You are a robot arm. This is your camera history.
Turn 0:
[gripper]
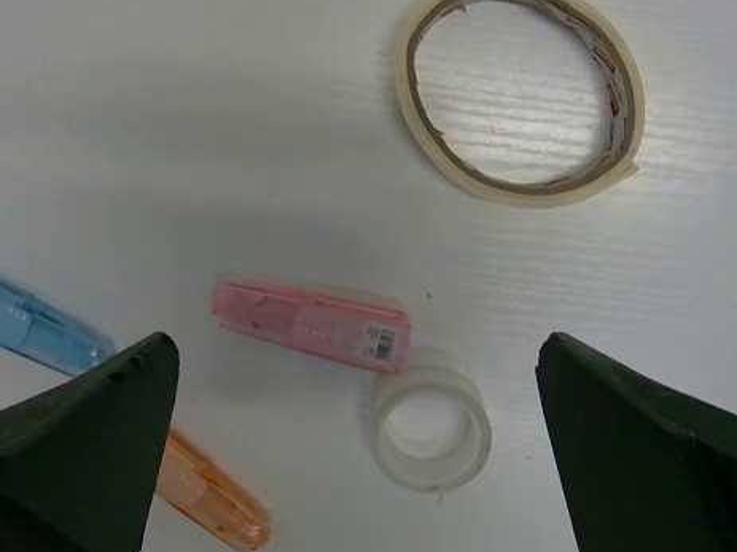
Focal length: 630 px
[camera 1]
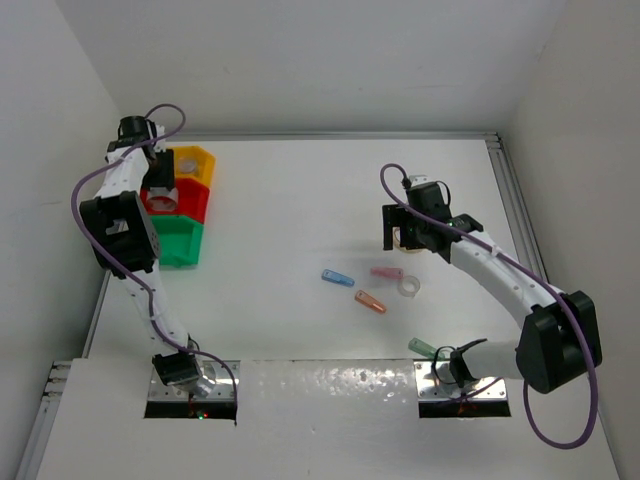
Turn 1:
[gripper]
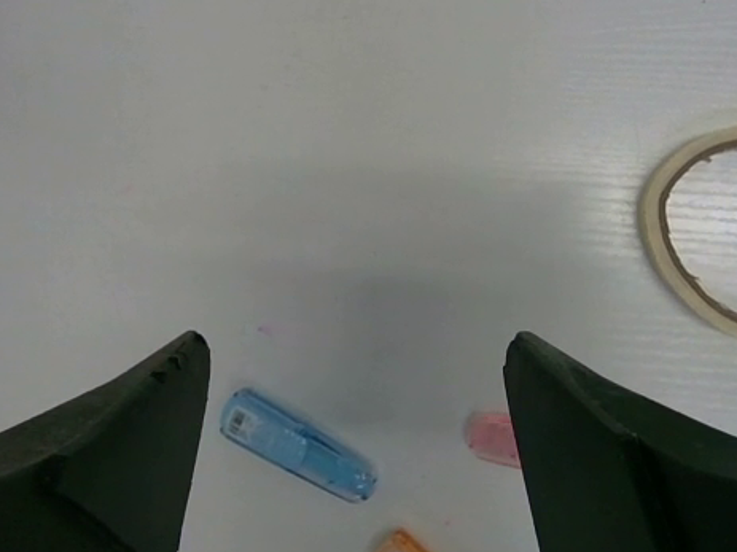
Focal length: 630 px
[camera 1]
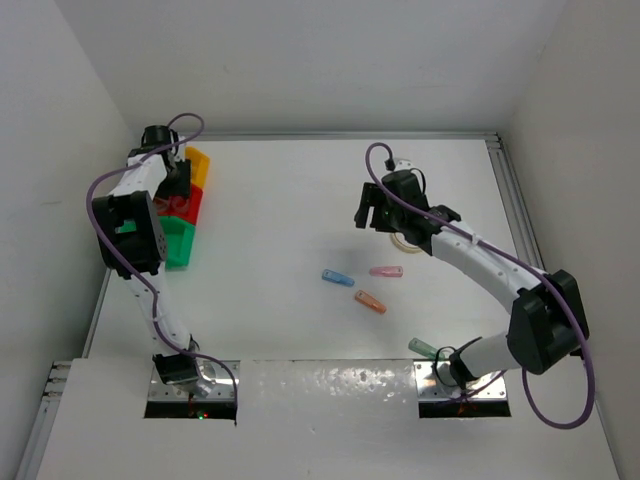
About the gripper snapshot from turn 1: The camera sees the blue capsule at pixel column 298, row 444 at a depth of 303 millimetres.
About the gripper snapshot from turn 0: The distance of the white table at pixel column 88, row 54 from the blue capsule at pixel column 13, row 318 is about 115 millimetres.
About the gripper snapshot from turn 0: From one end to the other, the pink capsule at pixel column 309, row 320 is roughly 82 millimetres.
